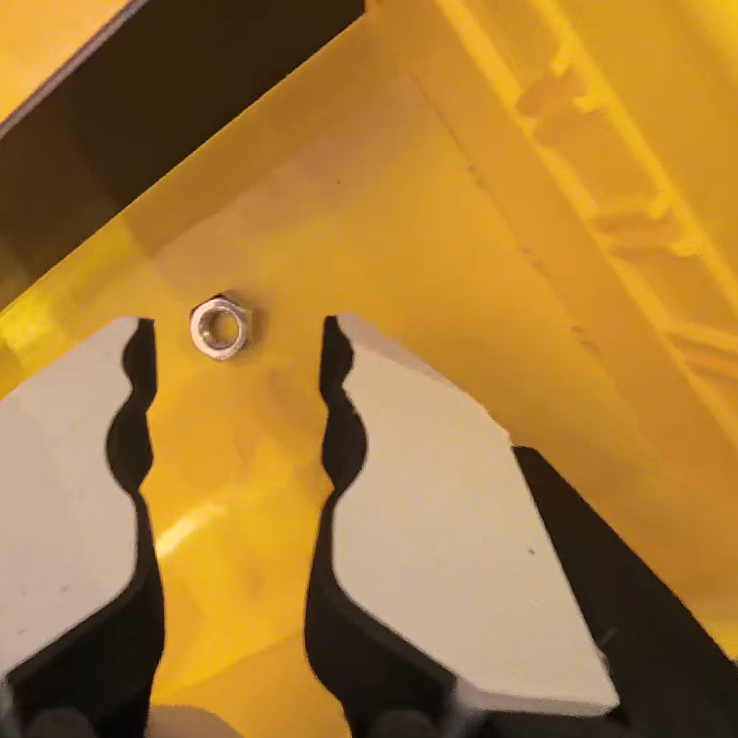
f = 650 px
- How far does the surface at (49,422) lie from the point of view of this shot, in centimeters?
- about 8.8 cm
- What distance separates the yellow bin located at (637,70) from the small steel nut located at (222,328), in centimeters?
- about 11.8 cm
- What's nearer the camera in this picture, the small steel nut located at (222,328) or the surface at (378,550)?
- the surface at (378,550)
